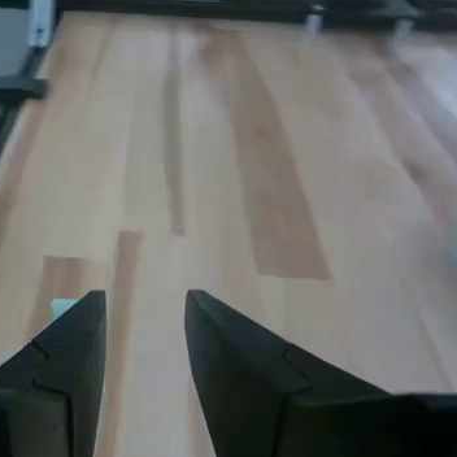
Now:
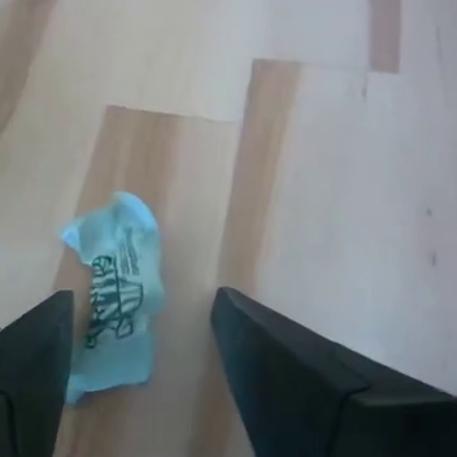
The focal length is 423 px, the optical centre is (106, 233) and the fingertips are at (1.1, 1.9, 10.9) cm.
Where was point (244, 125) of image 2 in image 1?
[116, 264]
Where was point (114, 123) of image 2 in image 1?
[50, 265]
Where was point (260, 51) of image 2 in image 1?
[121, 226]
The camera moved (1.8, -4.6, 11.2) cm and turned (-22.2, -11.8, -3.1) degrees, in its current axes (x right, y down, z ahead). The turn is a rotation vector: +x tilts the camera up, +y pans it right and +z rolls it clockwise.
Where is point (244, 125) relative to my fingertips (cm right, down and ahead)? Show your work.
Match in image 1: (116, 264)
Lens distortion: small
With the camera's turn undone = (116, 264) rotated by (22.2, 11.8, 3.1) degrees = (212, 97)
Disparity in x = 212 - 244 = -32 px
Pixels from centre = 212 - 106 = 106 px
Depth = (focal length · move right - pixels from centre · move ahead) / disparity = (423 · 1.8 - 106 · 11.2) / (-32) = (761.4 - 1187.2) / (-32) = -425.8 / (-32) = 13.3 cm
Right of the camera = (x - centre x) · depth / focal length = (244 - 106) · 13.3 / 423 = 4.3 cm
Down from the camera = (y - centre y) · depth / focal length = (125 - 233) · 13.3 / 423 = -3.4 cm
From the fingertips = (right, down, depth) - fingertips = (4.3, -3.4, 13.3) - (1.1, 1.9, 10.9) = (3.2, -5.3, 2.4) cm
Between the fingers? no
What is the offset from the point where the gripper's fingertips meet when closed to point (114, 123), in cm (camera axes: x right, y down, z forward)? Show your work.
Match in image 1: (50, 265)
Lens distortion: small
With the camera's turn undone = (50, 265) rotated by (22.2, 11.8, 3.1) degrees = (141, 96)
Disparity in x = 141 - 114 = 27 px
Pixels from centre = 141 - 106 = 35 px
Depth = (focal length · move right - pixels from centre · move ahead) / disparity = (423 · 1.8 - 35 · 11.2) / 27 = (761.4 - 392) / 27 = 369.4 / 27 = 13.7 cm
Right of the camera = (x - centre x) · depth / focal length = (114 - 106) · 13.7 / 423 = 0.3 cm
Down from the camera = (y - centre y) · depth / focal length = (123 - 233) · 13.7 / 423 = -3.6 cm
From the fingertips = (right, down, depth) - fingertips = (0.3, -3.6, 13.7) - (1.1, 1.9, 10.9) = (-0.8, -5.5, 2.8) cm
Between the fingers? no
